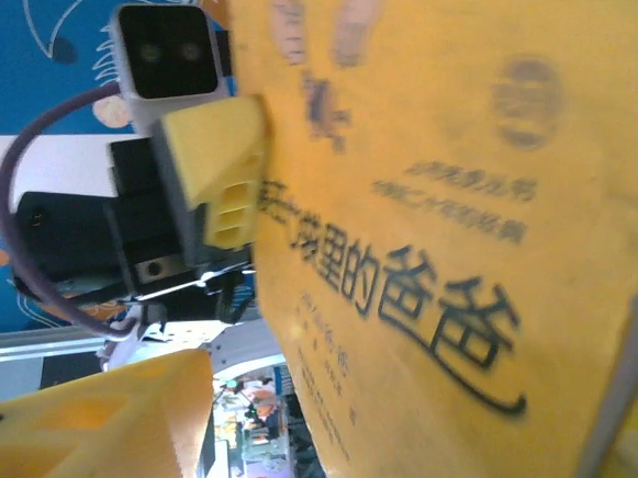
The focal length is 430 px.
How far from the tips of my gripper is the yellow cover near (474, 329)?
4.2 centimeters
